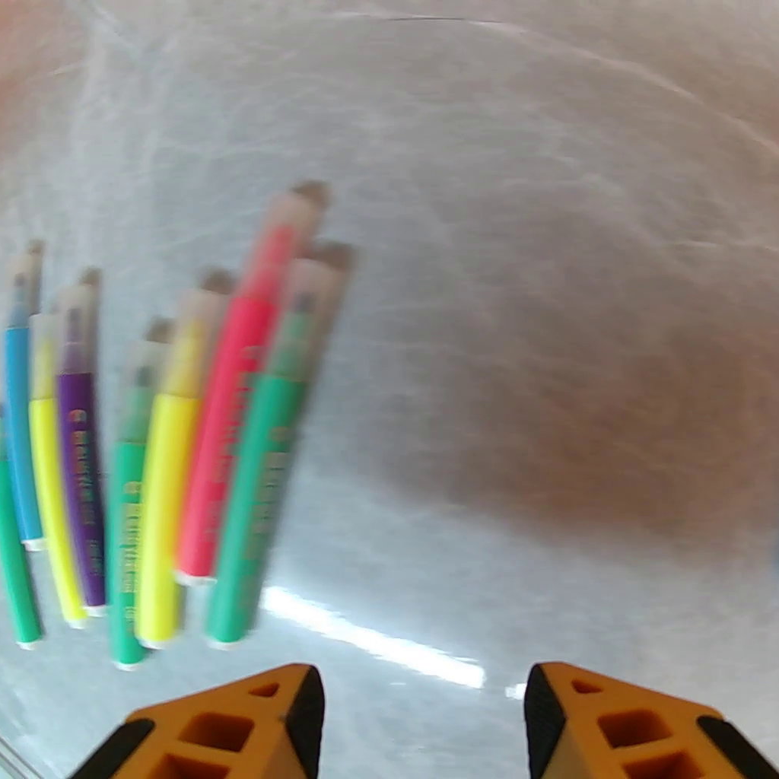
Input: Would pulling the blue pen near (26, 280) to the right bring it closer to the centre of the photo?
Output: yes
Input: Would a coin placed midway between the blue pen near (26, 280) and the green pen near (279, 390) be on the left of the green pen near (279, 390) in the photo?
Output: yes
Input: Suppose someone pokes the yellow pen near (171, 442) so it slides right in the picture; does it go away from the centre or toward the centre of the frame?
Output: toward the centre
